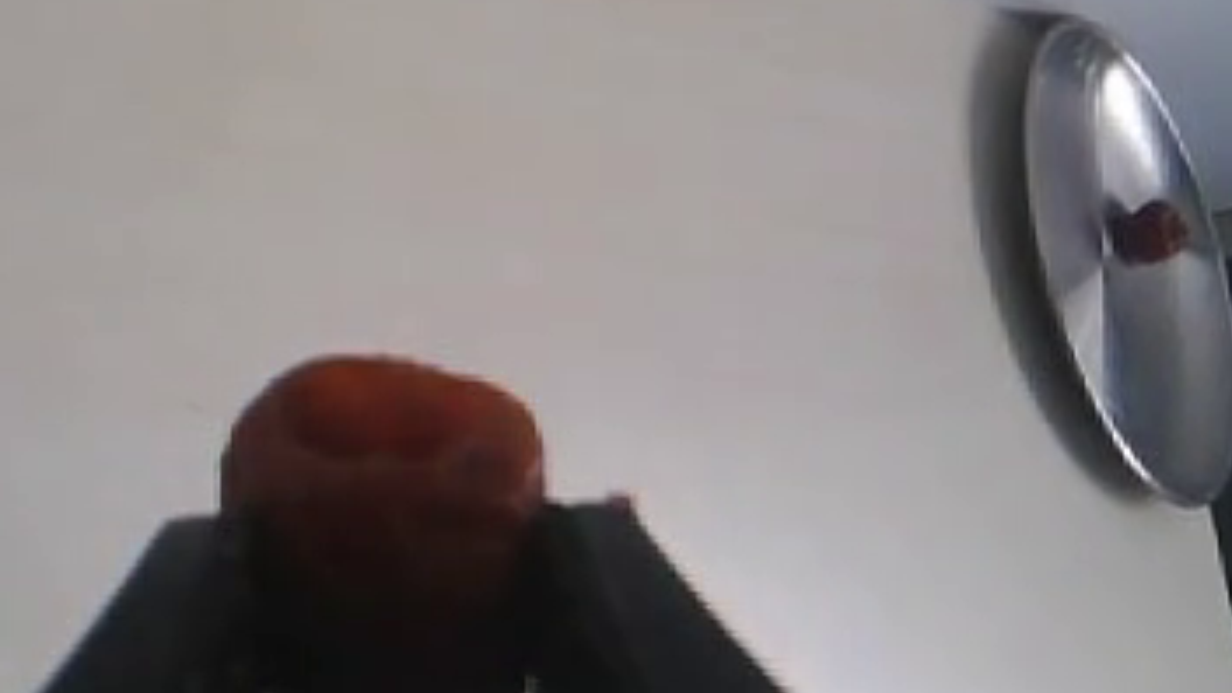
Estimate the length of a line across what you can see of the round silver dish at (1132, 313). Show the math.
True size ≈ 21.3 cm
Edges: (1067, 18), (1189, 507)
Apparent size = sqrt((1189 - 1067)^2 + (507 - 18)^2) = 504 px
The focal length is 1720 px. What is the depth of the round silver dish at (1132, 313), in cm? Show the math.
Distance from the camera = focal length * true size / apparent size = 1720 * 21.3 / 504 = 72.7 cm
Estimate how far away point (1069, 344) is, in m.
0.674
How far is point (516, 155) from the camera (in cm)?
45.4
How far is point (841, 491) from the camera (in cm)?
53.5
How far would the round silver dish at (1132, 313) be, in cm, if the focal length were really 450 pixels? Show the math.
Distance from the camera = focal length * true size / apparent size = 450 * 21.3 / 504 = 19.0 cm
